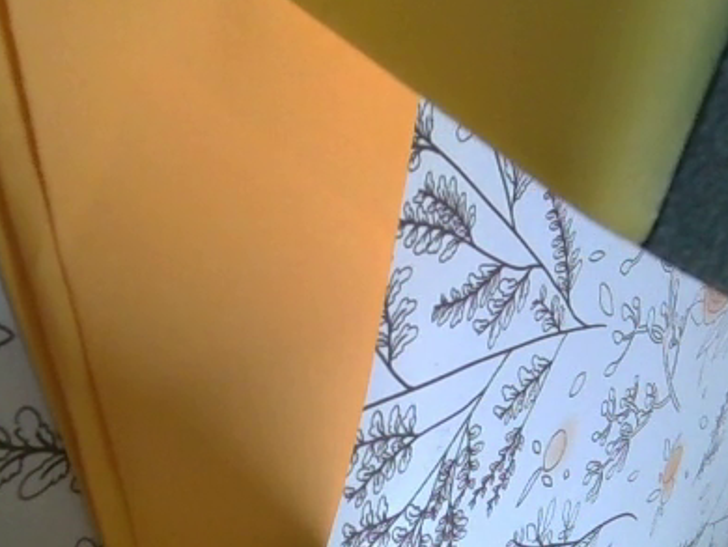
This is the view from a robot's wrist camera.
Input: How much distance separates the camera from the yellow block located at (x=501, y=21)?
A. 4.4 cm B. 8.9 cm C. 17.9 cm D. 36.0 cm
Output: A
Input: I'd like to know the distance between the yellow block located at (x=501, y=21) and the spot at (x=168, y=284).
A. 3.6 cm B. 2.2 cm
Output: A
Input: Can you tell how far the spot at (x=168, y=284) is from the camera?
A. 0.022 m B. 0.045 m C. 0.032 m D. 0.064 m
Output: D
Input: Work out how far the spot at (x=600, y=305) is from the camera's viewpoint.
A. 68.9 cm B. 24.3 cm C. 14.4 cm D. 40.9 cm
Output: C
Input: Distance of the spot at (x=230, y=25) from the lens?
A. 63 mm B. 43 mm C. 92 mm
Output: A
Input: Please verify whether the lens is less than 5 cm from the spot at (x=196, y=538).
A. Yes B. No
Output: B
